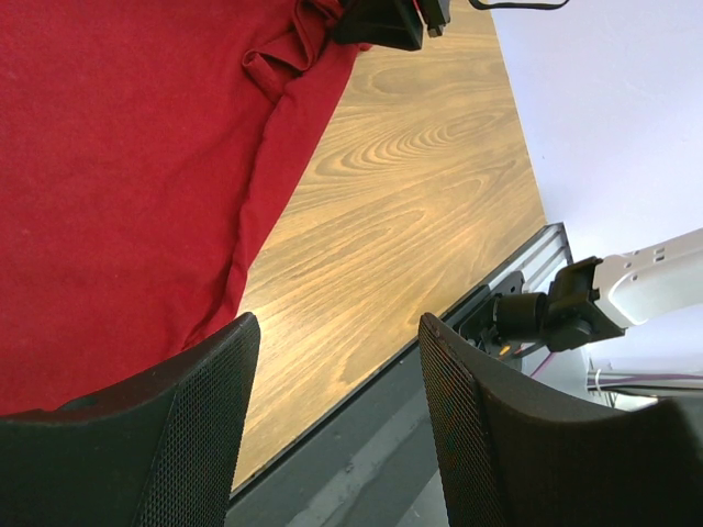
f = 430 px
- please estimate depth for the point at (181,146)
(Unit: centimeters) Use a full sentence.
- The depth of the point at (181,146) is 28.3 cm.
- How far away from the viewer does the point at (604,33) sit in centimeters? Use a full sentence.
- From where the picture was taken, the point at (604,33) is about 61.4 cm away.
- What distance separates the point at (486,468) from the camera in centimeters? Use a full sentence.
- In camera coordinates, the point at (486,468) has a depth of 7.4 cm.
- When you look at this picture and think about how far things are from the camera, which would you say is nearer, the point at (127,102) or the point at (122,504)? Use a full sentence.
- For the point at (127,102) versus the point at (122,504), closer to the camera is the point at (122,504).
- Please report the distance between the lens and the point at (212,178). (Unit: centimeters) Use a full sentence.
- Relative to the camera, the point at (212,178) sits at a depth of 29.6 cm.
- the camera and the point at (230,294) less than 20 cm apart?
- No
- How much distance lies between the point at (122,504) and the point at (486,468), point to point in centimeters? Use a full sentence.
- The distance from the point at (122,504) to the point at (486,468) is 5.9 cm.
